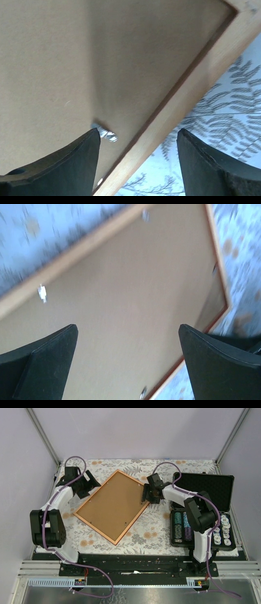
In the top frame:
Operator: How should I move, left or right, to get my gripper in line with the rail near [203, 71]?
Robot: It's right for the rail near [203, 71].
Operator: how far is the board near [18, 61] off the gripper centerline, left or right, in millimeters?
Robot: Something like 100 millimeters left.
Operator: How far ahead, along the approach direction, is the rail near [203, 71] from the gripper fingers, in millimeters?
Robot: About 22 millimeters, forward only.
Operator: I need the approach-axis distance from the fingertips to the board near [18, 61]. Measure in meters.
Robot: 0.059 meters or so.
